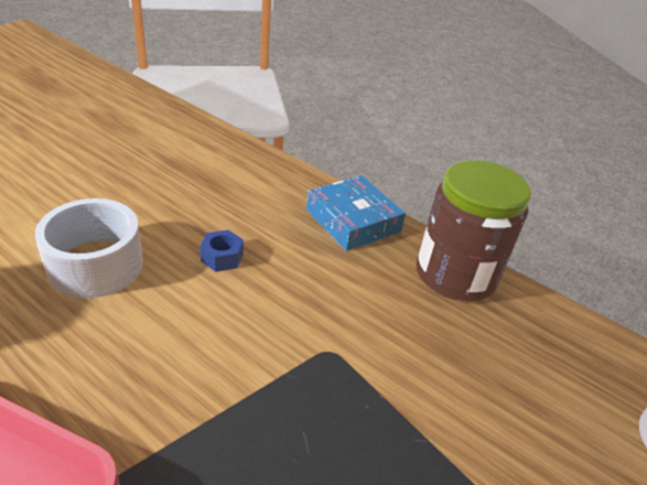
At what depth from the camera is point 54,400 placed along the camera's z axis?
42.3 cm

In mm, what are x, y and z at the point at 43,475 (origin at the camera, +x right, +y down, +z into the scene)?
(-192, 160, 375)

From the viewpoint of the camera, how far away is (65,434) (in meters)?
0.363

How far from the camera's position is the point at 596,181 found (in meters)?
2.380

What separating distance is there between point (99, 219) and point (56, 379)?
0.176 meters

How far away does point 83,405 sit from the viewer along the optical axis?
0.423 m

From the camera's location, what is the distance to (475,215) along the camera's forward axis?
1.622ft

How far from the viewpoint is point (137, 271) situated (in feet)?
1.750

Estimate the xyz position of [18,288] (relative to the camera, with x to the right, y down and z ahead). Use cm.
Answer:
(-28.4, 4.3, 50.8)

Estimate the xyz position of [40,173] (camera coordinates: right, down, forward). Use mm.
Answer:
(-336, -82, 650)

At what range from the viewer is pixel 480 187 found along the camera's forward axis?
19.80 inches

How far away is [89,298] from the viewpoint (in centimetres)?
50.8

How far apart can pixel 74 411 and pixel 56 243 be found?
0.186 metres

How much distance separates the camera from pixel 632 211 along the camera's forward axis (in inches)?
87.87
